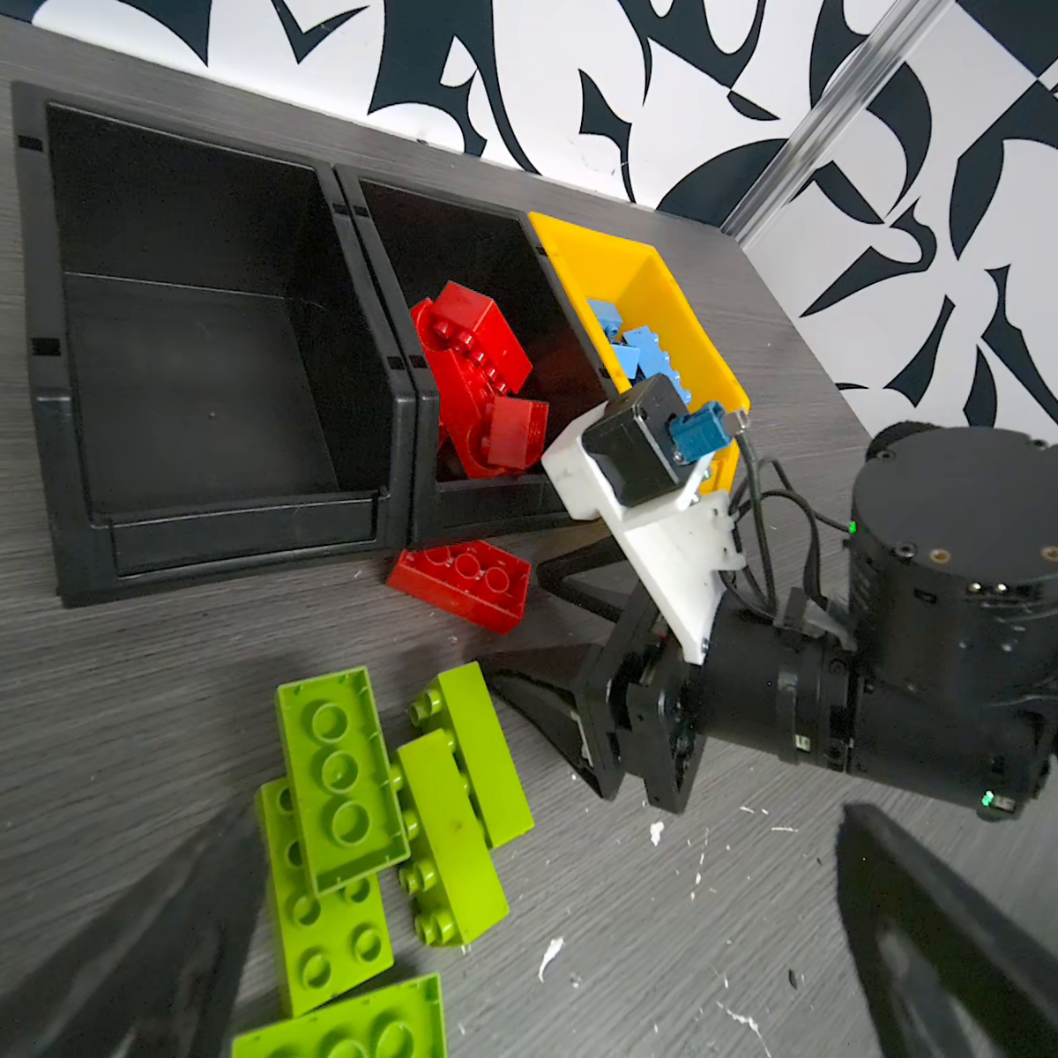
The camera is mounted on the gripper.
Query: Guess how far the lime green lego located at (353,839) is from the lens. In inches, please. Digits only.
Result: 7.8
Query: What depth does the camera see the yellow container located at (612,270) at, in inches? Digits only.
Result: 17.4
Query: The lime green brick located at (453,887) — depth, in inches? Digits only.
Result: 8.0
Query: Measured side to side, is the red lego located at (465,578) larger than 3 in? Yes or no?
Result: No
Query: How far does the camera sit from the red lego located at (465,578), in inches? Digits only.
Result: 11.0
Query: Tell me how long the red lego located at (465,578) is, end to end. In inches, please. Digits only.
Result: 2.5
